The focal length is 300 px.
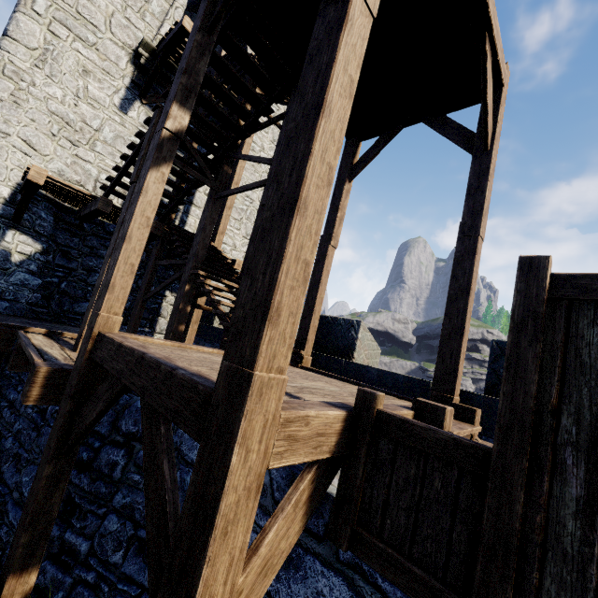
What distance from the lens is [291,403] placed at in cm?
203

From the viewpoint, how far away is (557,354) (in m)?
1.72

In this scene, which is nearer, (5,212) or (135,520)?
(135,520)

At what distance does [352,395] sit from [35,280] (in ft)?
30.5

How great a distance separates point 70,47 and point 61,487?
11.6m

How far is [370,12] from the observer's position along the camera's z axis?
209 centimetres

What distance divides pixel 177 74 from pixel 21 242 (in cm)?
695

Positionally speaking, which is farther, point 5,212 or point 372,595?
point 5,212

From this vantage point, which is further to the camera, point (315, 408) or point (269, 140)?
point (269, 140)

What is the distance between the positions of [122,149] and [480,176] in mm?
10543

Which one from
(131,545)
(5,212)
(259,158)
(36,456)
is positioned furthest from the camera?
(5,212)

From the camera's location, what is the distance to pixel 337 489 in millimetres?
2260

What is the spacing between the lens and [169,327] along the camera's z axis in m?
6.78

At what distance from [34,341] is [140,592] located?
4.57 metres

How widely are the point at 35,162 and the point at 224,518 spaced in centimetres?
1063

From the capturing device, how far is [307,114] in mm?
1909

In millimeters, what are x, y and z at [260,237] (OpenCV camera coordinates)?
(-244, -385, 1881)

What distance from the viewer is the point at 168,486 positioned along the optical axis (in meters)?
1.97

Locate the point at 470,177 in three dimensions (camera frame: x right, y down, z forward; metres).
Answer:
(2.92, -2.06, 5.09)

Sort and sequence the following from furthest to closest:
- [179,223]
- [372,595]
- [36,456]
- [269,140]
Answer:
1. [269,140]
2. [179,223]
3. [36,456]
4. [372,595]

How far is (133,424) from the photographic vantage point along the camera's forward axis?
4.13m

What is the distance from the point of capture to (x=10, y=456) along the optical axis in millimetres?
4762

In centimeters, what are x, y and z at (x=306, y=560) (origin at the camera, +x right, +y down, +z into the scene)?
(6, 209, 239)
